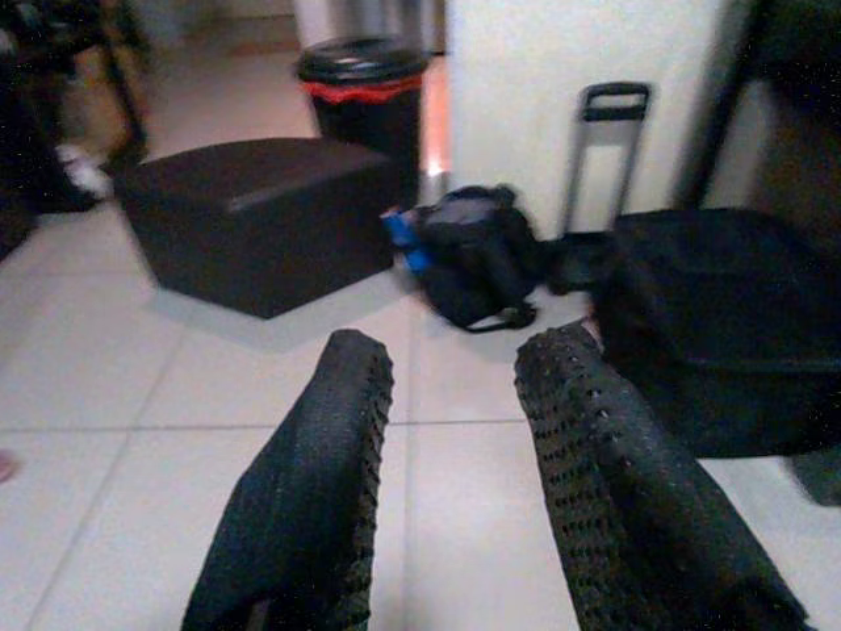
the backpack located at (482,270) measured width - 24 cm
